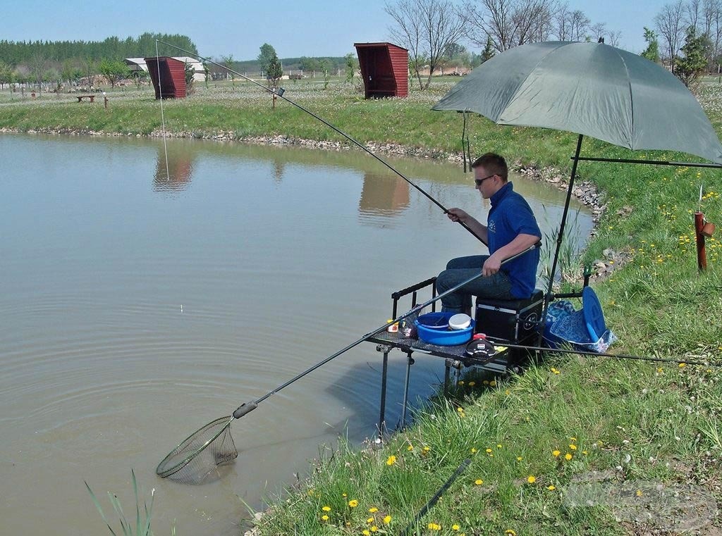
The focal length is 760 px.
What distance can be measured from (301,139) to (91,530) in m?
25.1

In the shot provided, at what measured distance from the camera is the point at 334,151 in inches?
1024

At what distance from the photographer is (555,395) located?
14.5 feet

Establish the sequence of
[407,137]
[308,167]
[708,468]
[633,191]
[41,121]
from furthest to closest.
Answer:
[41,121] → [407,137] → [308,167] → [633,191] → [708,468]

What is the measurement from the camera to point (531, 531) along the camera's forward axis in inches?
128

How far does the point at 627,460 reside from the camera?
3.58m

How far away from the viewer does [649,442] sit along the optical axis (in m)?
3.72

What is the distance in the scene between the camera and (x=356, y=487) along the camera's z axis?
3.77 metres

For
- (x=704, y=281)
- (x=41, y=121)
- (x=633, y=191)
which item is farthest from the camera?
(x=41, y=121)

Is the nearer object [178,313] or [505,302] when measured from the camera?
[505,302]

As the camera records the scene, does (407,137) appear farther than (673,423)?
Yes

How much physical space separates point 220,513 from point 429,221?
30.3ft

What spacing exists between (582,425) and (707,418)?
61 centimetres

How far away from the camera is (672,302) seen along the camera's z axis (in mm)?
5719

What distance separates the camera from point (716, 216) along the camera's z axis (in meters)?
8.22

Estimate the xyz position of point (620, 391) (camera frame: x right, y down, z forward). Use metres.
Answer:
(1.49, 0.72, 4.36)

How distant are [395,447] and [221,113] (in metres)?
30.7

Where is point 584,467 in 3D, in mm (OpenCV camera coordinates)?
(1061, 949, 3600)

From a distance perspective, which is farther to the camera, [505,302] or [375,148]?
[375,148]

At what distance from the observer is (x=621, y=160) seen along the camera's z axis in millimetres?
5289

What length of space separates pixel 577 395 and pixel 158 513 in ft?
8.36

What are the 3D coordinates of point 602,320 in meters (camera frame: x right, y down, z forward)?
(1.60, 0.35, 5.00)

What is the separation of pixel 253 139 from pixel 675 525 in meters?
27.7
